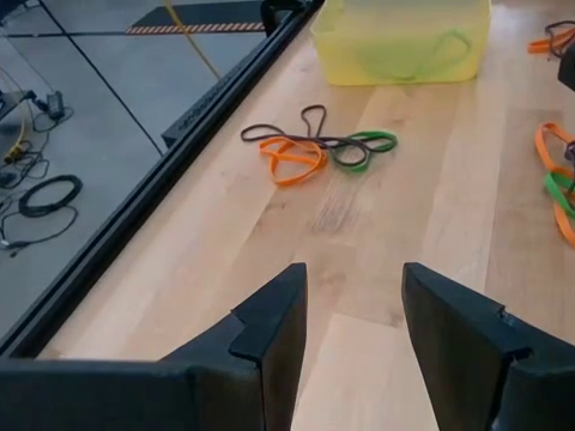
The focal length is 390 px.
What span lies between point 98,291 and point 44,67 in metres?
3.61

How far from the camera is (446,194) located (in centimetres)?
31.0

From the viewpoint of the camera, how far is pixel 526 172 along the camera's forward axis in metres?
0.30

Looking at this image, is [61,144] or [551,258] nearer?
[551,258]

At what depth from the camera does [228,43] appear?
105.38 inches

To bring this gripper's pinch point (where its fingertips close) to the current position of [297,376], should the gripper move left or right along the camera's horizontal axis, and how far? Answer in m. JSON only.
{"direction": "left", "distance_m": 0.017}

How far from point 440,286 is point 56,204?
2195mm

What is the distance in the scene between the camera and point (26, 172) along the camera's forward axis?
2.24 metres

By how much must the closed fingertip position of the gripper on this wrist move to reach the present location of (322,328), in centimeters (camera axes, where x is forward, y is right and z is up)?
(15.4, 0.5, -5.7)

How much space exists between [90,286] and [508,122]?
1.314ft

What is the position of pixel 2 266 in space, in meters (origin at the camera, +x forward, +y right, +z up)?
(1.758, -1.215, -0.219)

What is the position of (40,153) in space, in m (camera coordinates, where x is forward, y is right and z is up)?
(2.348, -1.416, 0.355)

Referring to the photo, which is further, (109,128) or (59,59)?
(59,59)

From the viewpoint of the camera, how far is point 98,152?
2.20 metres

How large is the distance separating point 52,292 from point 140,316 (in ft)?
0.26

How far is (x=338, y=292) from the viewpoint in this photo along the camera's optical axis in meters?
0.28

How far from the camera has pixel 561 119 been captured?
33.2cm

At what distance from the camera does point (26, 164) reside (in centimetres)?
230.0

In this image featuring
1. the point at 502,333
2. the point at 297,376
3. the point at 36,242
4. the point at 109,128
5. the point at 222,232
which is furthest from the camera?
the point at 109,128

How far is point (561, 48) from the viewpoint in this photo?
1.304 ft

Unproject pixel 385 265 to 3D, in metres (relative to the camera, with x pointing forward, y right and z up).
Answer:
(0.282, 0.073, -0.037)

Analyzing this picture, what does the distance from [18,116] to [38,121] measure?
0.556 ft

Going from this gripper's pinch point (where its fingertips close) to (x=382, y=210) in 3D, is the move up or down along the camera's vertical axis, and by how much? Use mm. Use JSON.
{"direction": "up", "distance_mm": 25}

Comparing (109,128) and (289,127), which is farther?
(109,128)

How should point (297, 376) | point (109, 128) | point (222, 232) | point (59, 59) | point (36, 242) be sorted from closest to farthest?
point (297, 376) < point (222, 232) < point (36, 242) < point (109, 128) < point (59, 59)

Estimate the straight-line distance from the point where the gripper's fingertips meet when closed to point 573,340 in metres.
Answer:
0.19
